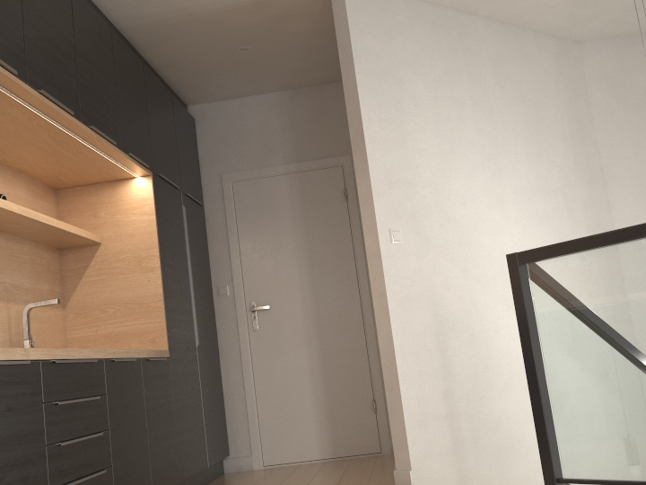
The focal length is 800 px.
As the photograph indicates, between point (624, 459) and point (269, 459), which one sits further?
point (269, 459)

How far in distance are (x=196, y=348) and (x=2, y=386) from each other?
250 centimetres

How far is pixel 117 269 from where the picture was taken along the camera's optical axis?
15.1 feet

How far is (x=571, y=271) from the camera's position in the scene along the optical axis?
9.96 feet

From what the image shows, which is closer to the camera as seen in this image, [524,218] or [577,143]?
[524,218]

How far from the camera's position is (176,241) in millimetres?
5001

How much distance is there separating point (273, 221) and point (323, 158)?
591mm

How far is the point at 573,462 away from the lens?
3.04 meters

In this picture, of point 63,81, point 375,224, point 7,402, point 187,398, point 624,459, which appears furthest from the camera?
point 187,398

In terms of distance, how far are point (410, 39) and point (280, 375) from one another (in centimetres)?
250

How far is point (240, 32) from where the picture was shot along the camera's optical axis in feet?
15.8

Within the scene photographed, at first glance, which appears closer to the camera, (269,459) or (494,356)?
(494,356)

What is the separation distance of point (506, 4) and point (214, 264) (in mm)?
2684

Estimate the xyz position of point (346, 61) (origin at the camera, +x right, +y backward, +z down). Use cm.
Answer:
(13, -429, -98)

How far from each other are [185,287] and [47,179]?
3.64 ft

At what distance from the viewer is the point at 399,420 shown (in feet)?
13.1

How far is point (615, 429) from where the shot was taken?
2.90 m

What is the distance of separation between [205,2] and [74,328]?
200cm

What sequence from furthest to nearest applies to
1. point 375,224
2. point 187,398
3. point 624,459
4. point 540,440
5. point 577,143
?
1. point 577,143
2. point 187,398
3. point 375,224
4. point 540,440
5. point 624,459

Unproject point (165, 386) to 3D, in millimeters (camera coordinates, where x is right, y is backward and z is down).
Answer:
(-866, -4381, 791)

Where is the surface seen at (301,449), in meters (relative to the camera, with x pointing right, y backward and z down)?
(-0.15, -5.57, 1.44)

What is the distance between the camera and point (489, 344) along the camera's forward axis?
14.7 feet

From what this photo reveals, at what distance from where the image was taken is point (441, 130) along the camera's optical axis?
181 inches
